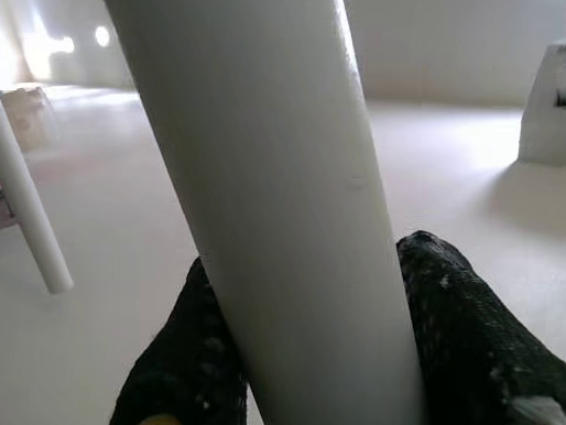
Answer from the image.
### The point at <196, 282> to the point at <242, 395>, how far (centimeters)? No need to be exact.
2 centimeters

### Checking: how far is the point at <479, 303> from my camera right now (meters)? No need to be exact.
0.06 meters

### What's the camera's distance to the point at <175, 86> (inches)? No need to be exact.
2 inches

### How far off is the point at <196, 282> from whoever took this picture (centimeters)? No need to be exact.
7 centimeters

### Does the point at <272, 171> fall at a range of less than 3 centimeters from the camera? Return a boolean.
false

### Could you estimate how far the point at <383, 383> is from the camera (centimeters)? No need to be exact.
7 centimeters

